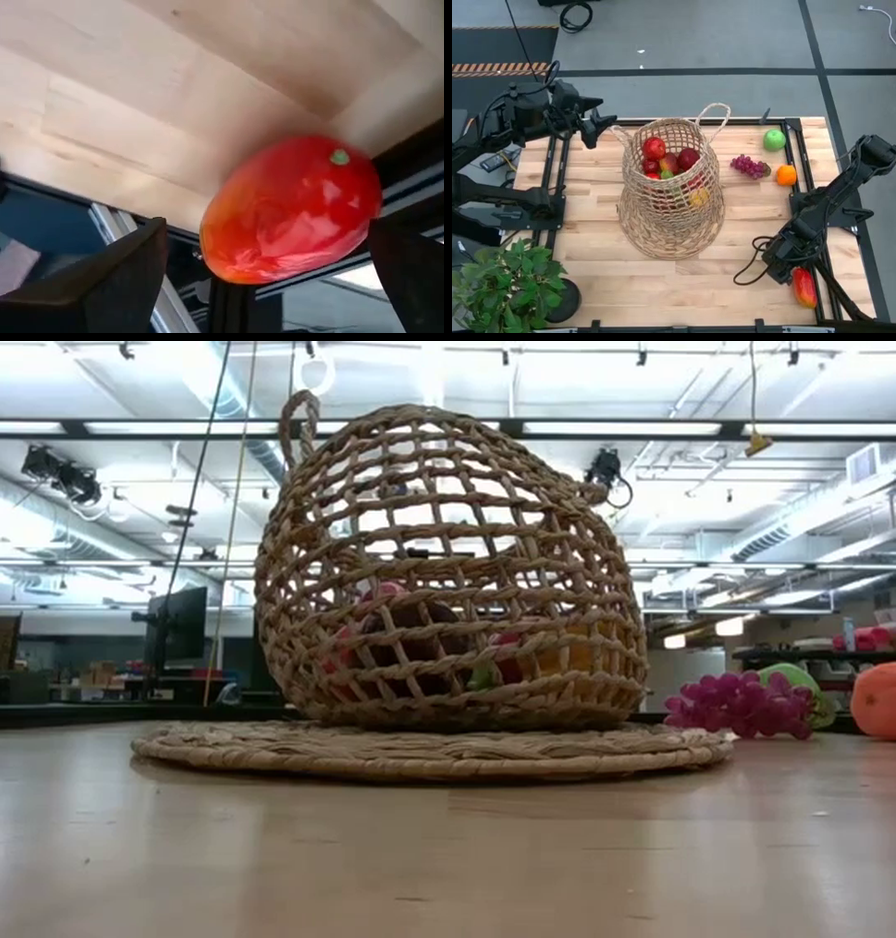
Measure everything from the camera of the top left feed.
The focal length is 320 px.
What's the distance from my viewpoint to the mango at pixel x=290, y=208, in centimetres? 12.4
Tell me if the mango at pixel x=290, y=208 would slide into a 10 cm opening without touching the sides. yes
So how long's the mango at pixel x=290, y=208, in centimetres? 8.6
